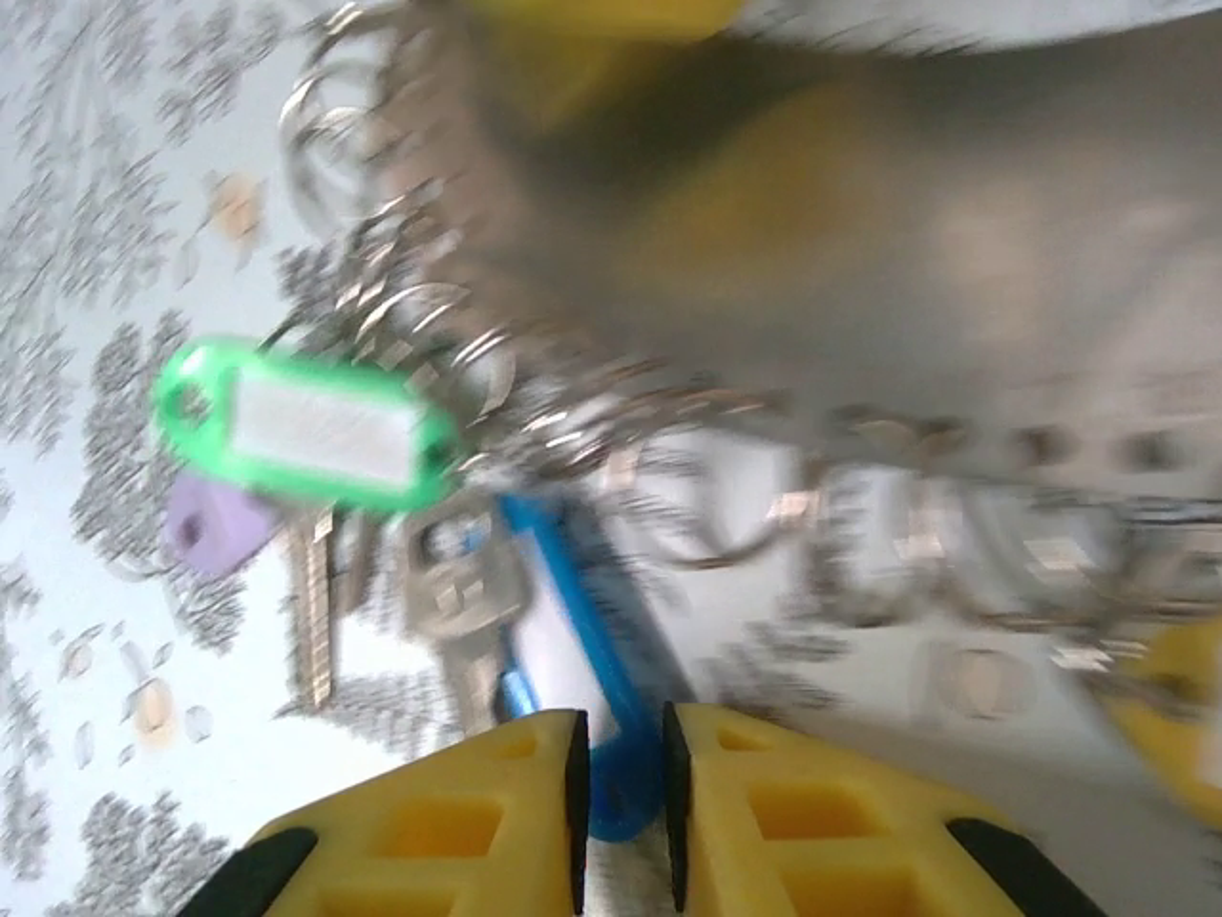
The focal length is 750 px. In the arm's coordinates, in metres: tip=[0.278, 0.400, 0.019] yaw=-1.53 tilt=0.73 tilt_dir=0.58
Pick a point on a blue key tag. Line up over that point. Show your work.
Blue key tag: at (573, 671)
Where the gripper would land: (633, 738)
Offset right in the image ≈ -0.010 m
Offset up in the image ≈ 0.007 m
Image right, in the arm's axes = (cos(yaw), sin(yaw)) = (cos(-1.53), sin(-1.53)) = (0.041, -0.999)
Image up, in the arm's axes = (-sin(yaw), cos(yaw)) = (0.999, 0.041)
Move = offset right × image right + offset up × image up = -0.010 × (0.041, -0.999) + 0.007 × (0.999, 0.041) = (0.007, 0.010) m
New position = tip + move = (0.278, 0.400) + (0.007, 0.010) = (0.285, 0.410) m
Distance to move = √(0.007² + 0.010²) = 0.012 m
Lined up before the move (within 0.02 m)? 0.012 < 0.02, so yes
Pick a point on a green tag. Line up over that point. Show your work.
Green tag: at (314, 425)
Where the gripper would land: (633, 738)
Offset right in the image ≈ -0.047 m
Offset up in the image ≈ 0.044 m
Image right, in the arm's axes = (cos(yaw), sin(yaw)) = (cos(-1.53), sin(-1.53)) = (0.041, -0.999)
Image up, in the arm's axes = (-sin(yaw), cos(yaw)) = (0.999, 0.041)
Move = offset right × image right + offset up × image up = -0.047 × (0.041, -0.999) + 0.044 × (0.999, 0.041) = (0.042, 0.049) m
New position = tip + move = (0.278, 0.400) + (0.042, 0.049) = (0.320, 0.449) m
Distance to move = √(0.042² + 0.049²) = 0.065 m
Lined up before the move (within 0.02 m)? 0.065 ≥ 0.02, so no
